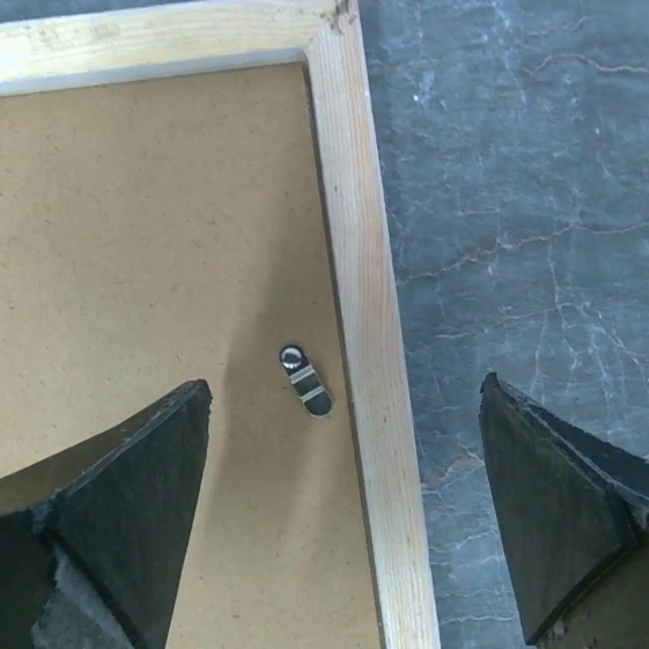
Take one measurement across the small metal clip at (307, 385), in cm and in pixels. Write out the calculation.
Physical size ~ 2.3 cm
Endpoints: (285, 348), (325, 414)
Size in pixels = sqrt((325 - 285)**2 + (414 - 348)**2) = 77 px
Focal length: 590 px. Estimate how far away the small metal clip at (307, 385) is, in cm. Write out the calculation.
Distance from the camera = focal length * physical size / size in pixels = 590 * 2.3 / 77 = 17.6 cm
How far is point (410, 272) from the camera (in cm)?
18.1
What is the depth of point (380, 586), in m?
0.17
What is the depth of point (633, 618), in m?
0.07
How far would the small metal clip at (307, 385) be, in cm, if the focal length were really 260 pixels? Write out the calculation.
Distance from the camera = focal length * physical size / size in pixels = 260 * 2.3 / 77 = 7.8 cm
